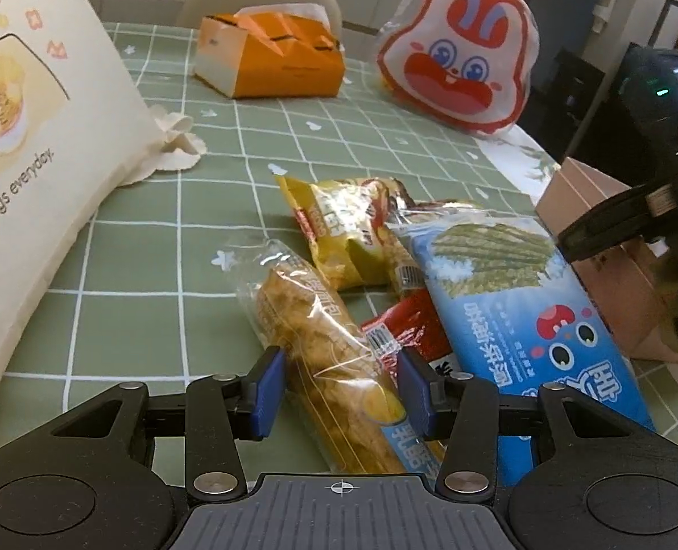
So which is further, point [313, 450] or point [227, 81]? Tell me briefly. Point [227, 81], by depth.
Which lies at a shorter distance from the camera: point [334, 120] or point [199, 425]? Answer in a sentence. Pretty sure it's point [199, 425].
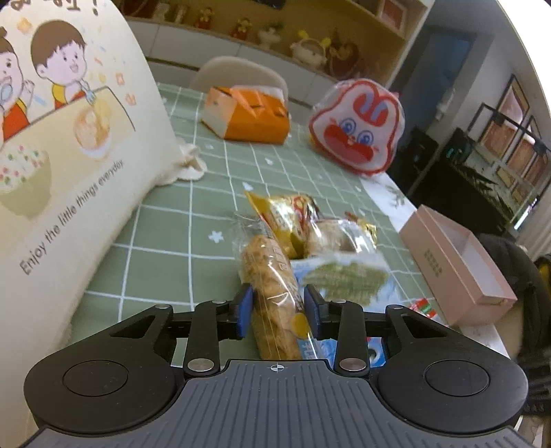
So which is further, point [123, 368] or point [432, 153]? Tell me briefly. Point [432, 153], by depth.
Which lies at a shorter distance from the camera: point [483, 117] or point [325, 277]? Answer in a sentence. Pretty sure it's point [325, 277].
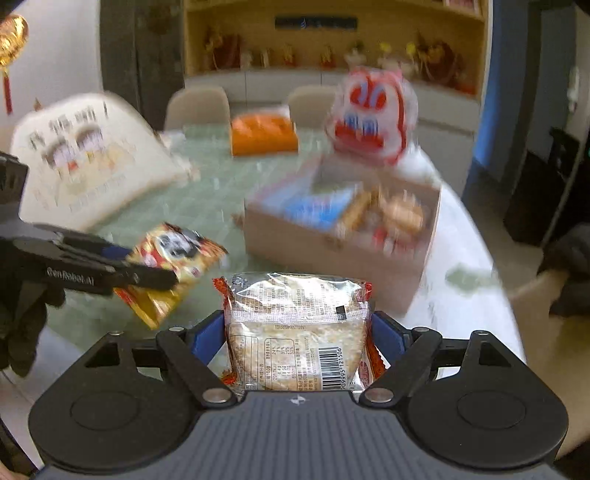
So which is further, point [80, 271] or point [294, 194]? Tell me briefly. Point [294, 194], by depth.
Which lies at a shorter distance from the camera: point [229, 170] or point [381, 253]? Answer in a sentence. Pretty sure it's point [381, 253].
